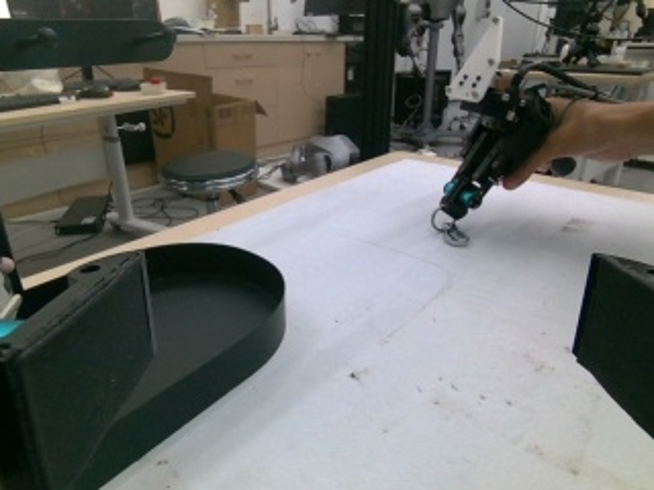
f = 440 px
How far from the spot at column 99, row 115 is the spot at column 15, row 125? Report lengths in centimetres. Around 28.2 centimetres.
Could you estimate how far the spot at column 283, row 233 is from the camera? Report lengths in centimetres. Estimated at 46.0 centimetres.
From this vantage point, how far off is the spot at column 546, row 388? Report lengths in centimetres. 25.9 centimetres.
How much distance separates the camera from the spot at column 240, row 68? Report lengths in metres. Its depth is about 2.943 metres.
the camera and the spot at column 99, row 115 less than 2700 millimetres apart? yep
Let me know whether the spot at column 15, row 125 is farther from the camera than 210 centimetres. nope
